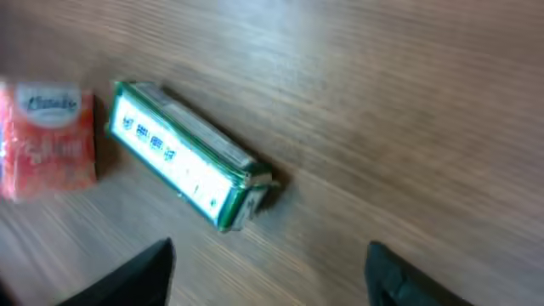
Tell me if the narrow green-edged box would slide into a 87mm opening without touching the sides. (yes/no)
yes
